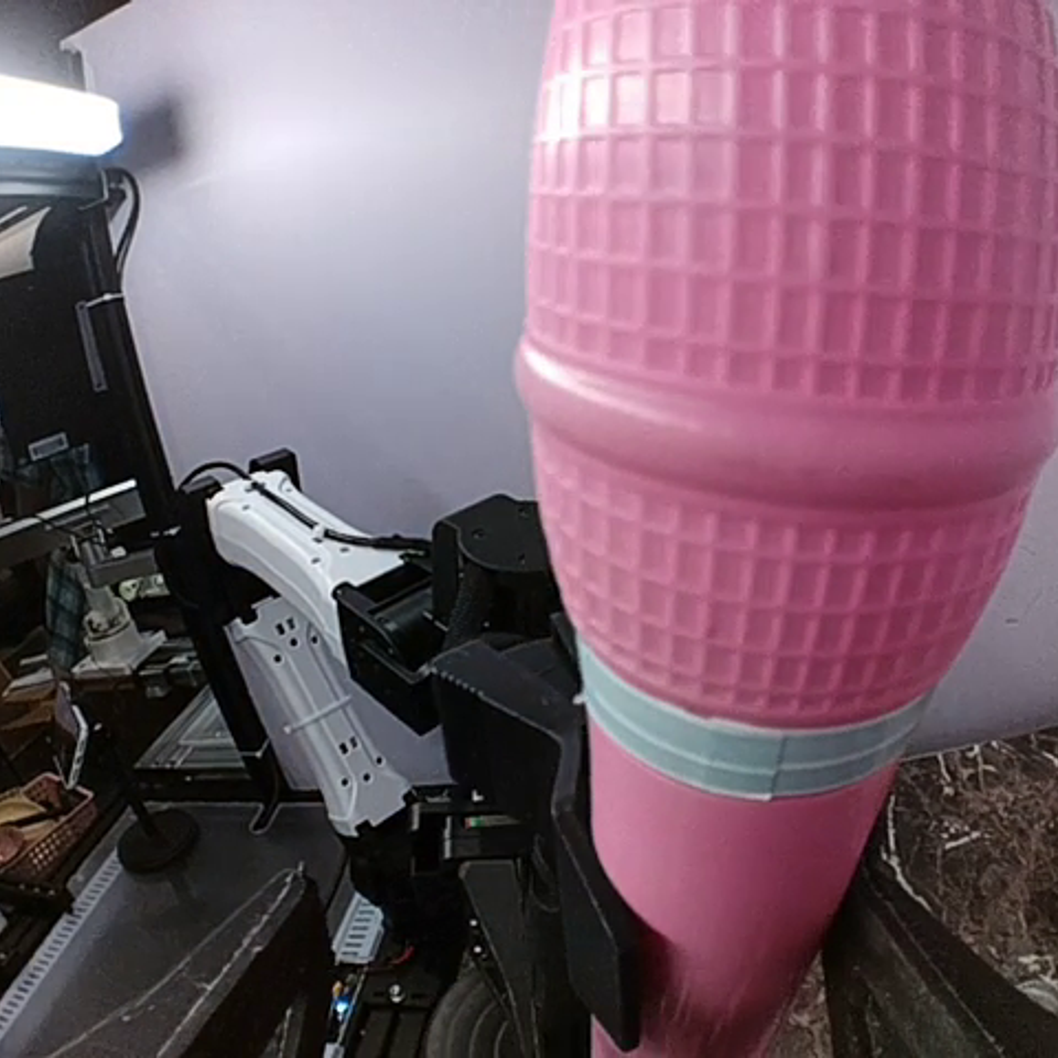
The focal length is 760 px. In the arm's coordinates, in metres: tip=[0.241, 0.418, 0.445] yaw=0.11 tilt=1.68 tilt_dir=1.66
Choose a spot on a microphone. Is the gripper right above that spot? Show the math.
Microphone: pixel (799, 243)
Spot straight below the gripper: below the picture
Gap right in the picture ~ 0.029 m
Gap up in the picture ~ -0.015 m, after correcting for the viewing angle (in raw pixels, the point is above the landing spot)
Picture right, in the arm's axes = (cos(yaw), sin(yaw)) = (cos(0.11), sin(0.11)) = (0.994, 0.110)
Picture up, in the arm's axes = (-sin(yaw), cos(yaw)) = (-0.110, 0.994)
Move = gap right * picture right + gap up * picture up = 0.029 * (0.994, 0.110) + (-0.015) * (-0.110, 0.994) = (0.030, -0.012) m
Target = tip + move = (0.241, 0.418) + (0.030, -0.012) = (0.271, 0.406) m
Distance to move = sqrt(0.030**2 + (-0.012)**2) = 0.032 m
Lined up (within 0.02 m)? 0.032 >= 0.02, so no
